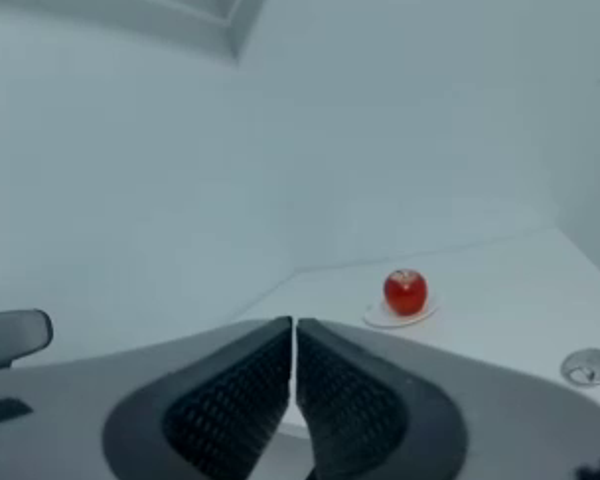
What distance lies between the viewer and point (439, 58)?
0.638 m

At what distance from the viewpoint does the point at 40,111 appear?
461 mm

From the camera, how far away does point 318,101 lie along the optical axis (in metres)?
0.844

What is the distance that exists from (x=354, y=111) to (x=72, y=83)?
0.744 metres

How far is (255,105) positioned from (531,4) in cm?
89.6

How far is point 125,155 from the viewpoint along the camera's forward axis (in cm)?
62.4

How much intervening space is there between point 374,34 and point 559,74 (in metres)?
0.506

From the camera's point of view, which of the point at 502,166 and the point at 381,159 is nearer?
the point at 502,166

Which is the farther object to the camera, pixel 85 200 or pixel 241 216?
pixel 241 216

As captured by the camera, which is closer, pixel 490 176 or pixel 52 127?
pixel 52 127

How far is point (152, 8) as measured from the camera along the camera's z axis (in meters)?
0.682

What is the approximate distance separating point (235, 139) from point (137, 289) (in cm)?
55.4

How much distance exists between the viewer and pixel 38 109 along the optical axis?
17.99 inches

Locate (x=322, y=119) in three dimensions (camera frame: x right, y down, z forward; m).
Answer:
(0.071, -0.364, 0.854)

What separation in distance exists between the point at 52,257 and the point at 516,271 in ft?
2.969

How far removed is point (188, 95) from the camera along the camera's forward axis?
78.2 cm

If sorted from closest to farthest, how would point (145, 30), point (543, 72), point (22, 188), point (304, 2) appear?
point (22, 188) < point (543, 72) < point (145, 30) < point (304, 2)

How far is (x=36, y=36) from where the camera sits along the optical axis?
42.8cm

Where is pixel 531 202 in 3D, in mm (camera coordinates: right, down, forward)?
(577, -67, 636)

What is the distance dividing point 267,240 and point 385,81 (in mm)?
608

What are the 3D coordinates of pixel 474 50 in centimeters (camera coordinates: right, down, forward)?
(45.3, -45.7, 58.9)

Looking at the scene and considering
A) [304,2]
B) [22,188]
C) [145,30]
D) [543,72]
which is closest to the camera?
[22,188]

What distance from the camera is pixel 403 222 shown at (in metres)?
0.819
